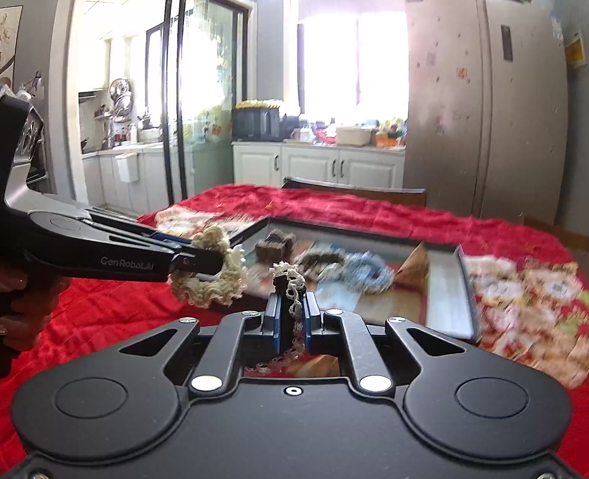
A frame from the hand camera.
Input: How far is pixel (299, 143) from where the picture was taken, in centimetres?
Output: 196.7
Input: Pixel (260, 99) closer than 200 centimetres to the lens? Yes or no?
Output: no
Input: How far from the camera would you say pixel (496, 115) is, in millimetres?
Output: 1042
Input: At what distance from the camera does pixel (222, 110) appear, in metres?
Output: 2.213
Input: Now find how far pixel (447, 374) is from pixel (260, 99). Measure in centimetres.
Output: 267.7
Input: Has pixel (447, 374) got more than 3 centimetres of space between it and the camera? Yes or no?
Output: yes
